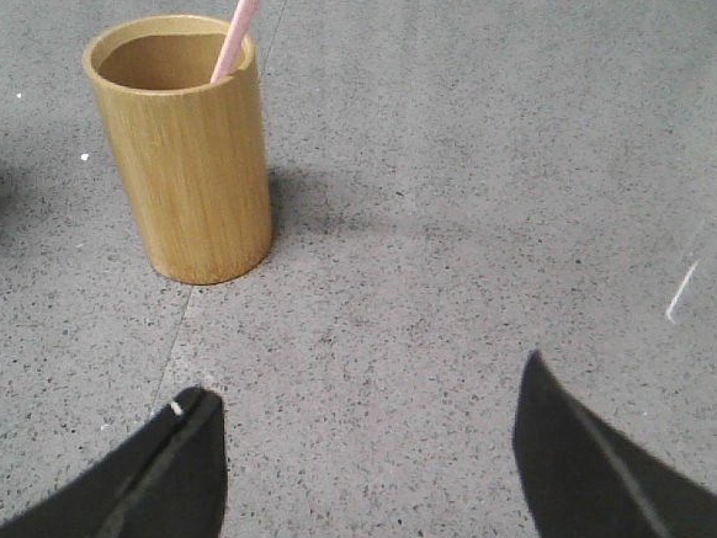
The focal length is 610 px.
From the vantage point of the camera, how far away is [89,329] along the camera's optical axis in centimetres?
34.6

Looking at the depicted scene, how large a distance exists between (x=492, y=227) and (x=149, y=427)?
340 mm

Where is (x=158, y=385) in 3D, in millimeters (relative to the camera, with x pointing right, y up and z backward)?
(-106, -62, -322)

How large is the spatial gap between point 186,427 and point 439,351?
25.6cm

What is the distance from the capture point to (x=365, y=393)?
322 mm

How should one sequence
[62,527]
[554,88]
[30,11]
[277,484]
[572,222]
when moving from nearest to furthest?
[62,527]
[277,484]
[572,222]
[554,88]
[30,11]

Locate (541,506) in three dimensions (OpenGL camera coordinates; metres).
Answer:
(0.030, -0.040, -0.103)

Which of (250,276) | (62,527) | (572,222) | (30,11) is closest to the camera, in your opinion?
(62,527)

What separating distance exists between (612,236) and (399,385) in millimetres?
186

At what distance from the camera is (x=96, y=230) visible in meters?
0.398

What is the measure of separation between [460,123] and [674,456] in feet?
0.950

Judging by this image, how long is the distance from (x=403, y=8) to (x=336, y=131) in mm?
227

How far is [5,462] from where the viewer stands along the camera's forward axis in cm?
29.3

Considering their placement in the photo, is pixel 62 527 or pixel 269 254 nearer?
pixel 62 527

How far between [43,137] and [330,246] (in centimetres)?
25.0

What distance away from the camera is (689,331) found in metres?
0.353

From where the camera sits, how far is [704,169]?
1.492 ft

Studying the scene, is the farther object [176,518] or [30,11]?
[30,11]

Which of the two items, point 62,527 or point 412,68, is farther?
point 412,68

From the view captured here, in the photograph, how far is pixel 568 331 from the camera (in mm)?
351

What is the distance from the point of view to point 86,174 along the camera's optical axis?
0.437 meters

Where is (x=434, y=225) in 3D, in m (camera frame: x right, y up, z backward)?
(0.051, 0.029, -0.409)

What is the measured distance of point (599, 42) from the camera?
0.583 meters
